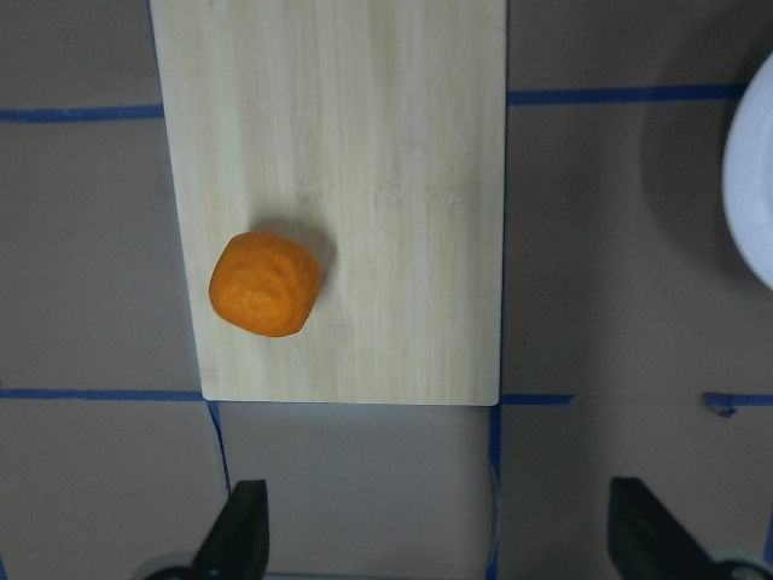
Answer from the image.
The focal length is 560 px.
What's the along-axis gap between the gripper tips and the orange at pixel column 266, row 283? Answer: 20.5 centimeters
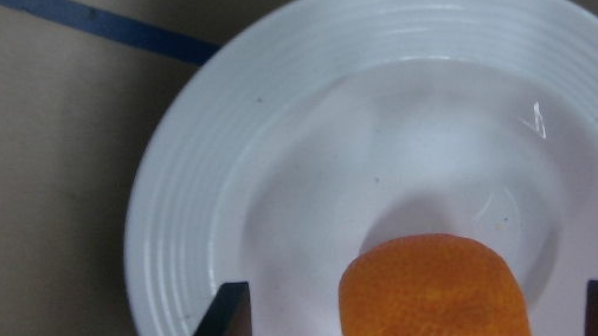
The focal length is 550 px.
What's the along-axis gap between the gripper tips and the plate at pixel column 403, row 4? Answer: 3.7 centimeters
